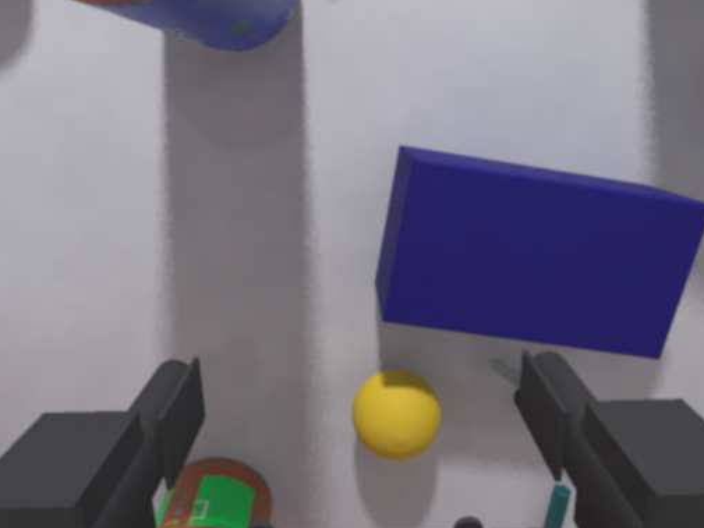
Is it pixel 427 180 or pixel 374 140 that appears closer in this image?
pixel 427 180

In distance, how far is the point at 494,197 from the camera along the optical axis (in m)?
0.197

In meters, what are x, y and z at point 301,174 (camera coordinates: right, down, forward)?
(-0.021, -0.038, 0.241)

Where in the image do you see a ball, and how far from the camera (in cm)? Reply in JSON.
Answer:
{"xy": [396, 414], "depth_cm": 23.4}

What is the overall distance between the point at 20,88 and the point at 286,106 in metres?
0.107

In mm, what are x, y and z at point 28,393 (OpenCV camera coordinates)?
(-153, 61, 268)

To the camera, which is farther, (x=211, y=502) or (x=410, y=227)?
(x=211, y=502)

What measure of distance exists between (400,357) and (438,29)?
0.474 feet

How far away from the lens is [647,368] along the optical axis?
273 millimetres

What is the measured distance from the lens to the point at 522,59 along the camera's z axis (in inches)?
9.03

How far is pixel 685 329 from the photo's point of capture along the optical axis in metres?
0.267

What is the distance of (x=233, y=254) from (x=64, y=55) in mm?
103

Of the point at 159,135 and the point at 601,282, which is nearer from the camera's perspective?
the point at 601,282

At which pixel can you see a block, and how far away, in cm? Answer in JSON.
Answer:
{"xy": [534, 254], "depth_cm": 20.4}

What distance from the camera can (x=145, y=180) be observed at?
0.240 meters

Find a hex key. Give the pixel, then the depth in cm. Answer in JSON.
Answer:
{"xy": [556, 507], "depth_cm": 28.5}

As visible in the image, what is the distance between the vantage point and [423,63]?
9.01 inches

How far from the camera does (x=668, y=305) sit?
0.211 m

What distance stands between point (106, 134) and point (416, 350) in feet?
0.543

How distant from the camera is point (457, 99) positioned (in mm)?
233
